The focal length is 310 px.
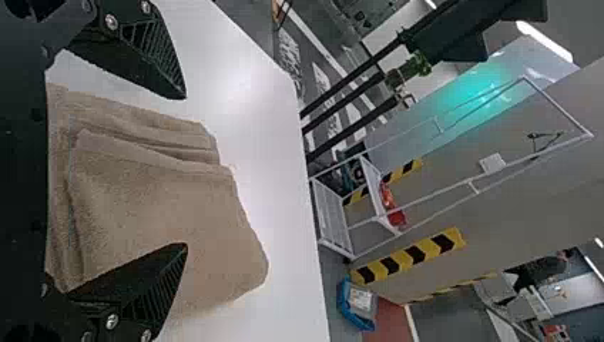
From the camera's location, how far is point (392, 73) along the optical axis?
32.088 feet

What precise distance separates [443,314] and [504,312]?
413.0 centimetres

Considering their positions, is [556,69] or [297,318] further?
[556,69]

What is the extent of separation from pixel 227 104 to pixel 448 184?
1.90 meters

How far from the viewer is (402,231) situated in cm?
203.6

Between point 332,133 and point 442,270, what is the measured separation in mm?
1916

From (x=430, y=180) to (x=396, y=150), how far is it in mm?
417

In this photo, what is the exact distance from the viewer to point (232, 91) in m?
0.56

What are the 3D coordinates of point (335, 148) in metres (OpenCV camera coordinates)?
(0.293, -0.211, 3.151)

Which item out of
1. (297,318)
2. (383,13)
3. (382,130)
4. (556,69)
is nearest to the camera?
(297,318)

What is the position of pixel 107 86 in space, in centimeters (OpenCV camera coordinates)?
(-23.2, -9.7, 35.7)

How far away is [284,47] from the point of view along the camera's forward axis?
3.79 m

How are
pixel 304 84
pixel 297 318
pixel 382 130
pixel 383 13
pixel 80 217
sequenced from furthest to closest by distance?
pixel 383 13
pixel 304 84
pixel 382 130
pixel 297 318
pixel 80 217

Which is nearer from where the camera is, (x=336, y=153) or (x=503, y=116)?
(x=503, y=116)

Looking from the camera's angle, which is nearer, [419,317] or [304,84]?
[419,317]

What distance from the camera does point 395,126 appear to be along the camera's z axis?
264.4 cm

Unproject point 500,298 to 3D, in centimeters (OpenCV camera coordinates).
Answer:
(354.8, 235.6, 560.1)

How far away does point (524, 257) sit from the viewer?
213.4 cm

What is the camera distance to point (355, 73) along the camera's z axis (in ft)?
6.83

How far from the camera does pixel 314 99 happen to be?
3.70 meters

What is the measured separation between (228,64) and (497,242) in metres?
2.02

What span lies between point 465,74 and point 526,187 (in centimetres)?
111.3

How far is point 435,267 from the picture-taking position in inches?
83.55
